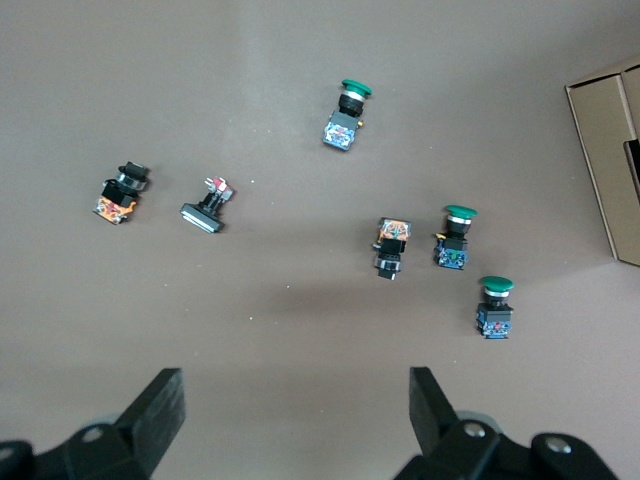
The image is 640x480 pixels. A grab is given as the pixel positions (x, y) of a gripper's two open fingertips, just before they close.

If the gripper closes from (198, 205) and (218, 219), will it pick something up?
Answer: No

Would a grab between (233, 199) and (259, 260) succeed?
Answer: No

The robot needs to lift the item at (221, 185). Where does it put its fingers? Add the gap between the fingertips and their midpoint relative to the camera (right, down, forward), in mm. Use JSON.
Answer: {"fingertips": [[203, 172], [225, 236]], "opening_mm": 85, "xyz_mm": [-136, -46, 487]}

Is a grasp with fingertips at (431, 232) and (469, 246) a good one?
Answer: Yes

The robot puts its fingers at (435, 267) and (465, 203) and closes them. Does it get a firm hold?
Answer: Yes

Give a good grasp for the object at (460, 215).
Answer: [[428, 232], [471, 238]]

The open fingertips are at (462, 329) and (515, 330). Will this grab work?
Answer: Yes

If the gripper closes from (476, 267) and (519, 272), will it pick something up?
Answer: No

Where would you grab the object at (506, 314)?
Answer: [[466, 305], [517, 308]]

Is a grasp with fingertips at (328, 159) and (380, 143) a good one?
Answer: No

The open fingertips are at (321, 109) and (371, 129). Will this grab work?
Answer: Yes

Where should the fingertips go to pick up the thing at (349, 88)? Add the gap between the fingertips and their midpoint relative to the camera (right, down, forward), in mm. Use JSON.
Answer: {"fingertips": [[325, 108], [369, 125]], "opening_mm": 58, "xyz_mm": [31, -151, 470]}

